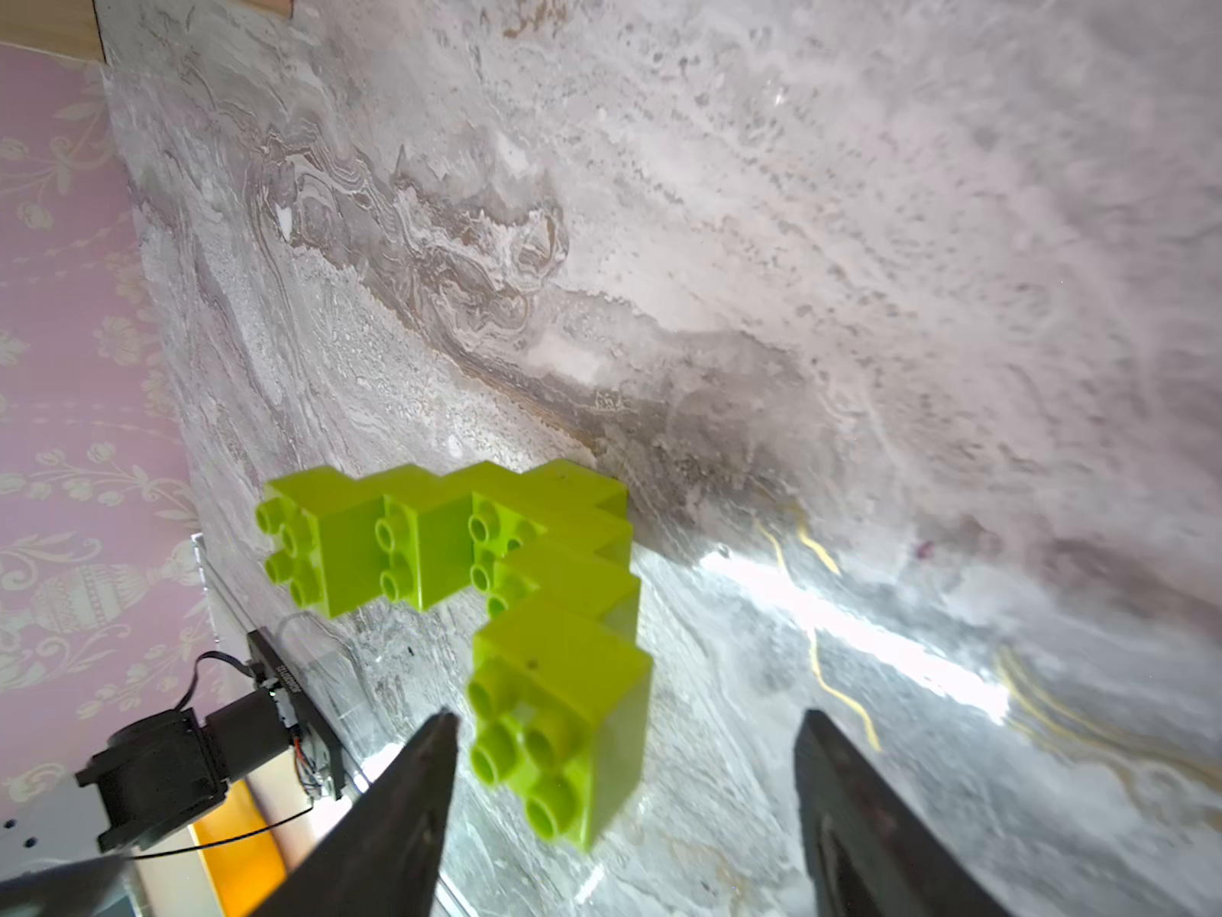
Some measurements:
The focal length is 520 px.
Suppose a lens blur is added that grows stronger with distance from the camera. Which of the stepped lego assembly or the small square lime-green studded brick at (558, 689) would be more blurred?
the stepped lego assembly
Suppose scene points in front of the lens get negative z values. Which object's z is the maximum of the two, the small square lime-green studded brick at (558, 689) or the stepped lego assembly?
the small square lime-green studded brick
